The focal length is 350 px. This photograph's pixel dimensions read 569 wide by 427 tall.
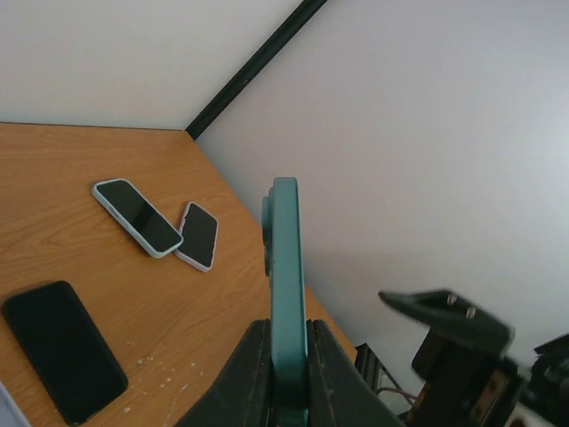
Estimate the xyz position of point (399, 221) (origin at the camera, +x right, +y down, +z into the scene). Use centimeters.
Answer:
(27.8, 1.8, 82.0)

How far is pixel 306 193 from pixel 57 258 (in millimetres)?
579

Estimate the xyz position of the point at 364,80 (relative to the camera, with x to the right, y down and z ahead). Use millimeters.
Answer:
(189, -303, 784)

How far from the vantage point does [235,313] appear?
1.991 feet

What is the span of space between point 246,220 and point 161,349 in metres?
0.43

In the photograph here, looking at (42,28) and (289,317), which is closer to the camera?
(289,317)

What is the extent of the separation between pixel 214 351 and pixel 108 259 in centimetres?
20.5

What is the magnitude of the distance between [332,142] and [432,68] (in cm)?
26.3

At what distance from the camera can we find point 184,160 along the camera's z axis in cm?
79.5

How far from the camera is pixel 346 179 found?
84.2 cm

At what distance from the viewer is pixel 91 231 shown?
48.4cm

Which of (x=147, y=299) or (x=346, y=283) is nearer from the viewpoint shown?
(x=147, y=299)

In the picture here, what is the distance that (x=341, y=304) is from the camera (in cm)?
90.6

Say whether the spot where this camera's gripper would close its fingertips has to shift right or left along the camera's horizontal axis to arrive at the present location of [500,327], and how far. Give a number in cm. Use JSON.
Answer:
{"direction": "right", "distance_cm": 13.5}

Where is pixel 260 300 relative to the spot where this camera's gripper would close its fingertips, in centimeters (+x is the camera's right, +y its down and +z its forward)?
(-4.2, 13.4, 59.3)

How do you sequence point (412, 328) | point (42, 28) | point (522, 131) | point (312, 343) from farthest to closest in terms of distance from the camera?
point (412, 328) > point (522, 131) > point (42, 28) > point (312, 343)

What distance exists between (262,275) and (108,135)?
1.338 feet

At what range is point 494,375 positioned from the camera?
0.759 ft

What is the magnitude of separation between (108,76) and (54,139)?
0.13m

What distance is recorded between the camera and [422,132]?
0.77 metres

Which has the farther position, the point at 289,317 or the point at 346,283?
the point at 346,283

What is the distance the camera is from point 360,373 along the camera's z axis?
79.4cm

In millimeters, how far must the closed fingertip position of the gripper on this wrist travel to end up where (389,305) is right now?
147

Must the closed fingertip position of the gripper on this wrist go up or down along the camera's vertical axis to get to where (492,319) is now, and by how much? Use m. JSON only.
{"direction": "down", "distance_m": 0.034}

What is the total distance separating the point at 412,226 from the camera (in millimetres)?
811

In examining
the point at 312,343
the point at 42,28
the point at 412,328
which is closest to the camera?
the point at 312,343

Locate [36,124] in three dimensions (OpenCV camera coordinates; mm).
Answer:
(-383, -141, 536)
